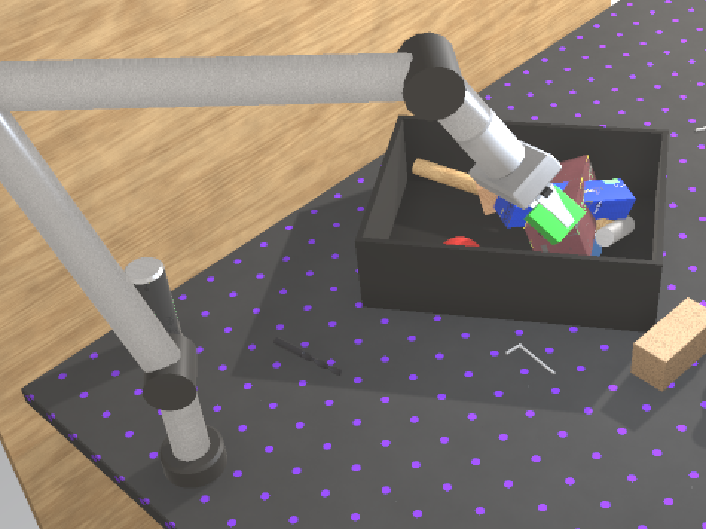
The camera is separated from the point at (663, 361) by 5 ft.
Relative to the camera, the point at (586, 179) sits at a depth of 5 ft.
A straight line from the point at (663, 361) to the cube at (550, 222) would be 1 ft long.
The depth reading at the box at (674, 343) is 5 ft.
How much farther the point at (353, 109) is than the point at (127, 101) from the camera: 3 ft.
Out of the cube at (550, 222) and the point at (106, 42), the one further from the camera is the point at (106, 42).
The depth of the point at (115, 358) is 5 ft.
